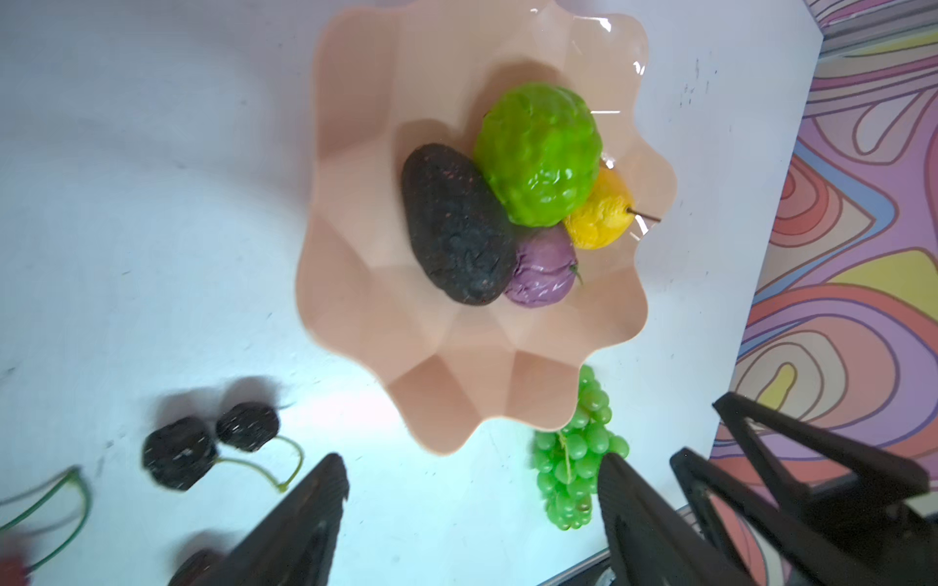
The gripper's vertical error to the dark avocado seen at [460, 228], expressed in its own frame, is 37 mm up.
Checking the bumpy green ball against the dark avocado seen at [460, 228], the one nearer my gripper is the dark avocado.
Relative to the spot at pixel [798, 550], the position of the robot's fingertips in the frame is higher.
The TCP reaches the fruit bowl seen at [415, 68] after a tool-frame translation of 25 mm to the left, 106 mm up and 129 mm forward.
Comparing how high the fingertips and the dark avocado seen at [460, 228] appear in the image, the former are lower.
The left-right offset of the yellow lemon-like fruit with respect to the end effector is 85 mm to the right.
